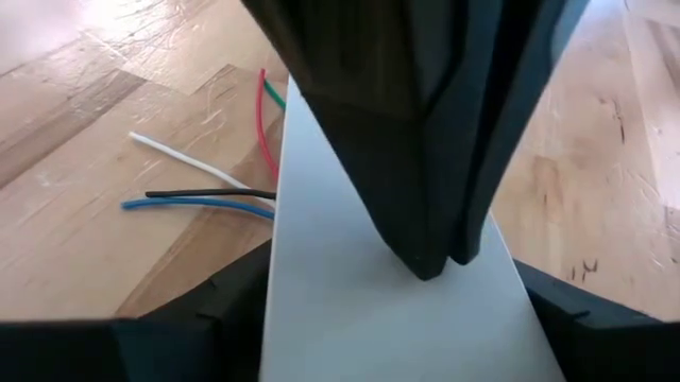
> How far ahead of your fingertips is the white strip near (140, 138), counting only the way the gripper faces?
4.5 centimeters
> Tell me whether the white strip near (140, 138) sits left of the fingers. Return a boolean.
true
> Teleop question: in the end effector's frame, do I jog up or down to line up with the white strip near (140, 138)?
up
